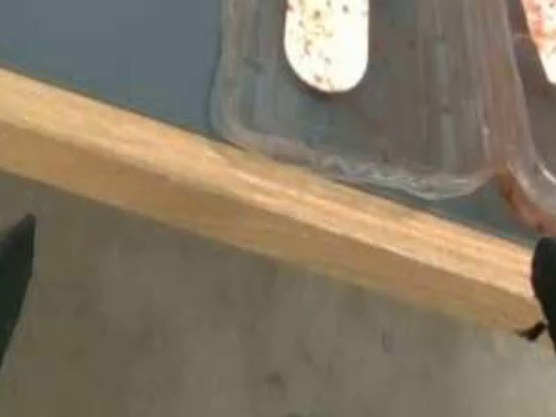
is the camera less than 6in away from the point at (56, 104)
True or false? False.
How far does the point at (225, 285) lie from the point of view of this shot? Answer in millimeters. 1115
